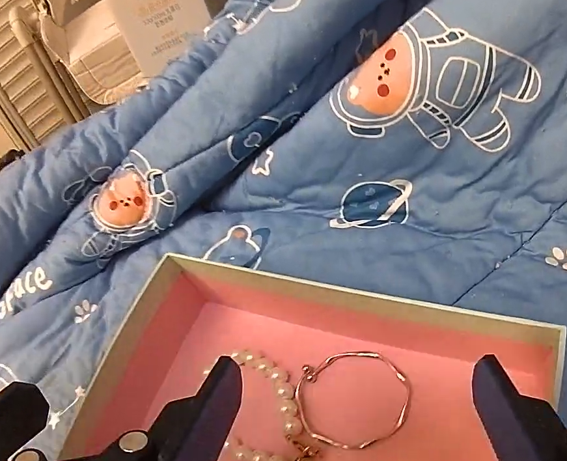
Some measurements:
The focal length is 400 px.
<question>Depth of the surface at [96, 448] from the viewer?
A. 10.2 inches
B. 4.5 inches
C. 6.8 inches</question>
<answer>C.</answer>
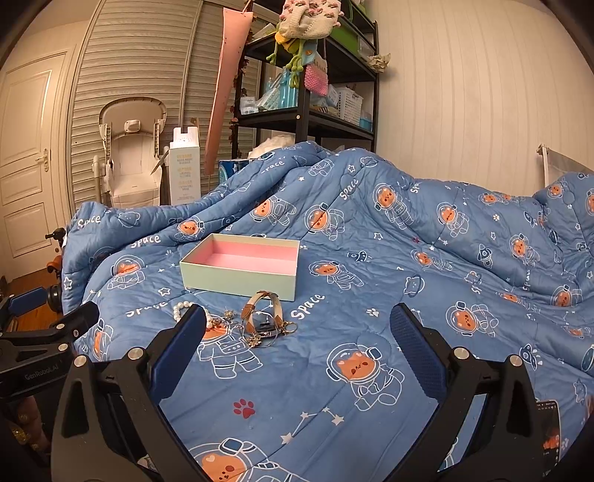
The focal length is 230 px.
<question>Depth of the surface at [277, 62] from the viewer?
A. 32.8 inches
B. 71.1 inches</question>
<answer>A.</answer>
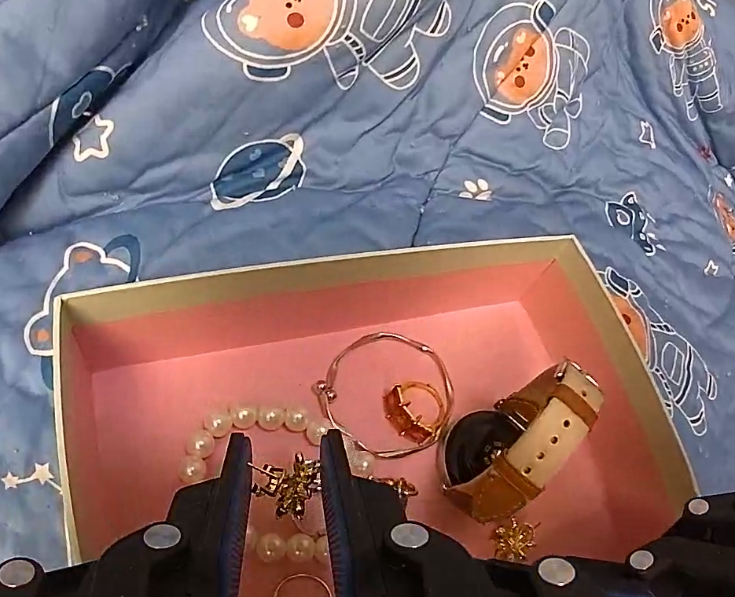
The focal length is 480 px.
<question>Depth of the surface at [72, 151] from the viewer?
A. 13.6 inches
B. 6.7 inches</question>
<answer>B.</answer>
